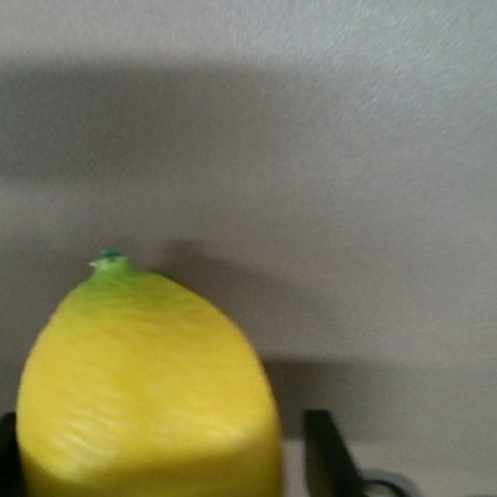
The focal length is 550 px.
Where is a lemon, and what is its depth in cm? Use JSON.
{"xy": [149, 426], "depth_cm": 11.2}
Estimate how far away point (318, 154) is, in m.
0.147
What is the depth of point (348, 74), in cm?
14.1
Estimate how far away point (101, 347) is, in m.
0.121
